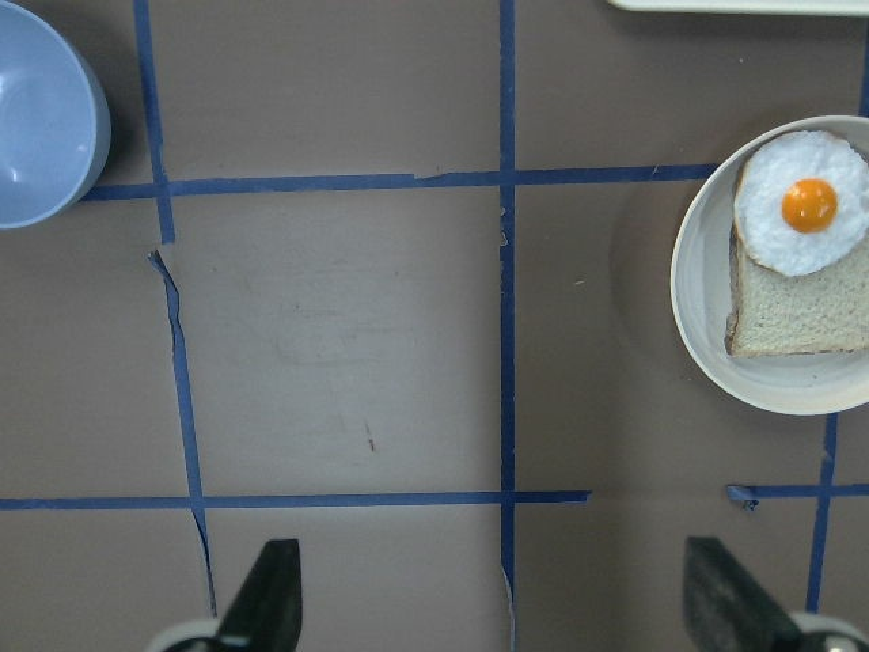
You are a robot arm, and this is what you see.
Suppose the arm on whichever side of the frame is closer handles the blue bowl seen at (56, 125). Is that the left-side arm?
yes

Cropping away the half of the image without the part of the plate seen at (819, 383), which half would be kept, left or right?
right

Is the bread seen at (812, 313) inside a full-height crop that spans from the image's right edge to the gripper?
yes

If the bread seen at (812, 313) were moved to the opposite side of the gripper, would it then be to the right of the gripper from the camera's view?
no

